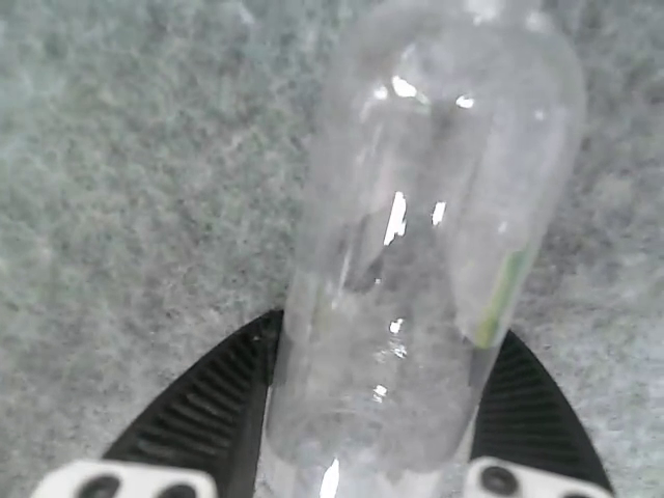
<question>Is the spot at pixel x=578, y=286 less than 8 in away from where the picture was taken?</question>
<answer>Yes.</answer>
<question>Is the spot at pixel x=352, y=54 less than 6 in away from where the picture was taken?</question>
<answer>Yes.</answer>
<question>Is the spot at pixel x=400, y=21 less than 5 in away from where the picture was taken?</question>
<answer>Yes.</answer>
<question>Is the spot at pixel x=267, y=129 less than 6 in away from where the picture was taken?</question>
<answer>Yes.</answer>
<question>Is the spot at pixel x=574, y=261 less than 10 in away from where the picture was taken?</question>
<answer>Yes.</answer>
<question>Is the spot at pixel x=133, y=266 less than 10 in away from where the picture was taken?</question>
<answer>Yes.</answer>
